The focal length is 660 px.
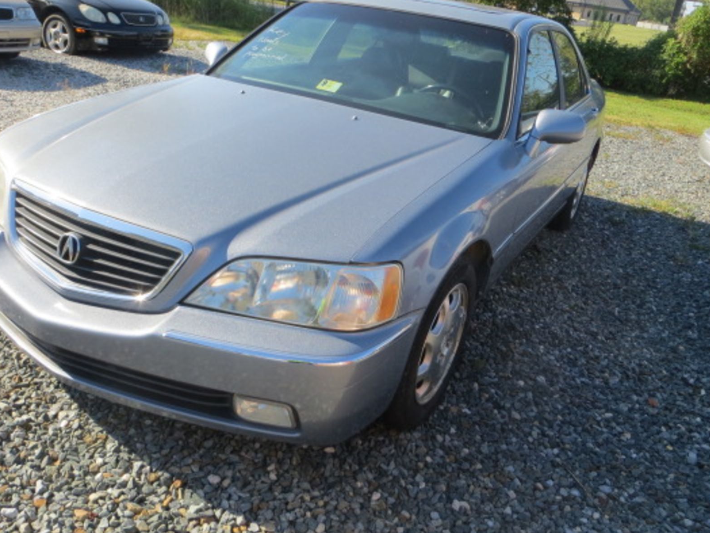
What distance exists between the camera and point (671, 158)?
946cm

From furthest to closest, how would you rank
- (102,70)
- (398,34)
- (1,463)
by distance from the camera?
(102,70)
(398,34)
(1,463)

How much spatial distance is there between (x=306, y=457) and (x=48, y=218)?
1287 mm

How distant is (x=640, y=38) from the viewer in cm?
2008

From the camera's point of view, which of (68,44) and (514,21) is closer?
(514,21)

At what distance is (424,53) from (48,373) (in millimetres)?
2376

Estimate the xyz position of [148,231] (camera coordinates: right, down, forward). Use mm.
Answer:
(-669, -112, 2127)

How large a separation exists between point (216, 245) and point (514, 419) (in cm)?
161

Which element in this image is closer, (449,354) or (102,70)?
(449,354)

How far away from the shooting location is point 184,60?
36.9 ft

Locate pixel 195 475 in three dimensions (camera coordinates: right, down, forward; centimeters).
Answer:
(-57, 75, 237)

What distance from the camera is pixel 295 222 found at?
2.23 m

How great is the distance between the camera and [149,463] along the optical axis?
7.87ft

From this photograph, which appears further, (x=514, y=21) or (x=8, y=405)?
(x=514, y=21)

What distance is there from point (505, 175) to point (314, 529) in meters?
1.72

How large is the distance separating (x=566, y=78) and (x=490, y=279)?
200 centimetres

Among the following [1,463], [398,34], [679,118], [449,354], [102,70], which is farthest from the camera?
[679,118]

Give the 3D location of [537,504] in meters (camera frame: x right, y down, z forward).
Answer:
(0.68, 0.88, 2.50)

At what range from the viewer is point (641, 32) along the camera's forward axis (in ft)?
81.2

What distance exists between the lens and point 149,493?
2278 mm

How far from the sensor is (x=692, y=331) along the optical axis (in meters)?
4.15

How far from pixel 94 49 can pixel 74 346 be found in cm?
910

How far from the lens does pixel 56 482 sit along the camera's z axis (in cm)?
226
